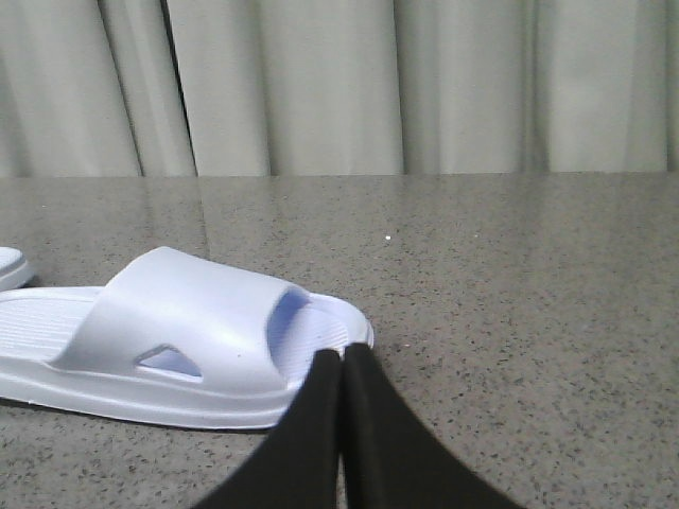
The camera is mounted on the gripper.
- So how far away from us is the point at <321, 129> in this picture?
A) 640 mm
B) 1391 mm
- A
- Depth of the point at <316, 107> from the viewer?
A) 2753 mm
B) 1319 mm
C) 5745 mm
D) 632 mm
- D
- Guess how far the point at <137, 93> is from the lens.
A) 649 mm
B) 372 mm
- A
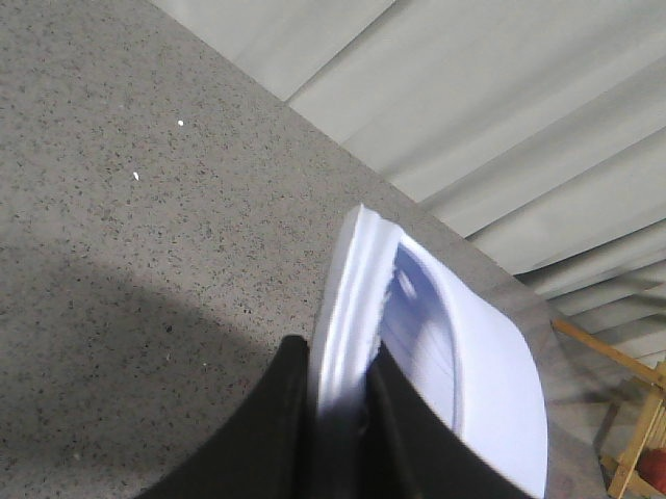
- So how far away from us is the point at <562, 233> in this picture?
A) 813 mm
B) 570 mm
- A
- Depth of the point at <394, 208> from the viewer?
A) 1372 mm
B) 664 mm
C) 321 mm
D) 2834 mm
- B
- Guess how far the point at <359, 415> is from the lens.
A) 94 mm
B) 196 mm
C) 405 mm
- A
